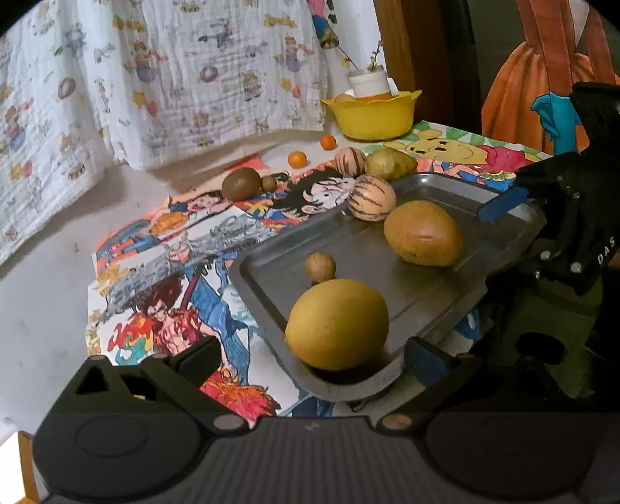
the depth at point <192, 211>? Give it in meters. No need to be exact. 0.47 m.
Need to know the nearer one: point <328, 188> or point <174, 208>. Point <328, 188>.
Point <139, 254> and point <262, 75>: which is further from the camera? Point <262, 75>.
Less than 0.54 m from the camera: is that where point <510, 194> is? Yes.
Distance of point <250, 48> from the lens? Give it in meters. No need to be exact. 0.44 m.
